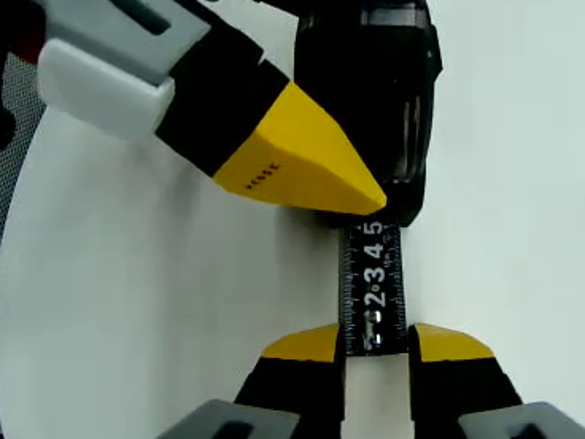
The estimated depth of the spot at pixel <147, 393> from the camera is 0.142 m.
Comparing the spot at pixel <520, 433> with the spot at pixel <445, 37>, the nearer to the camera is the spot at pixel <520, 433>.
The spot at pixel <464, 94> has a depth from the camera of 0.159 m.
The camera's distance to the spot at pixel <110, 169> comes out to 0.195 m.
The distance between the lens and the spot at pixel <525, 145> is 0.141 m.
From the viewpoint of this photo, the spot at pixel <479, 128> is 0.150 m away.
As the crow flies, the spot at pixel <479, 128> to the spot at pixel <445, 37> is 0.075 m.
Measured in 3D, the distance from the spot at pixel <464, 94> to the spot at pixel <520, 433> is 0.169 m.
